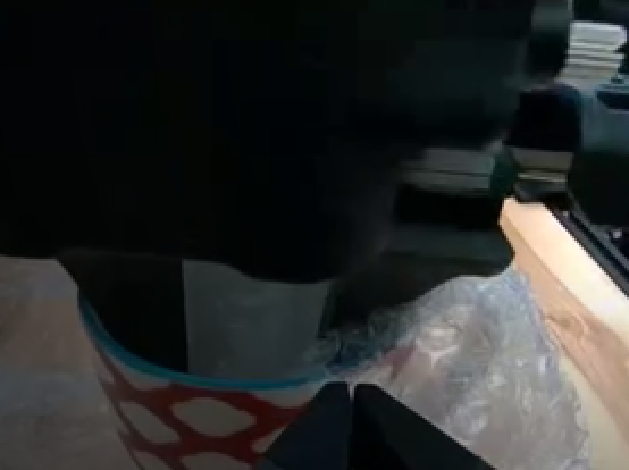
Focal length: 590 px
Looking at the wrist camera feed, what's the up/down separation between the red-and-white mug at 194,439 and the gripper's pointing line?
down 2.5cm
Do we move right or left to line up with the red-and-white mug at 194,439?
left
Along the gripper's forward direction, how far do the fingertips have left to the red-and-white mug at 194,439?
roughly 3.0cm
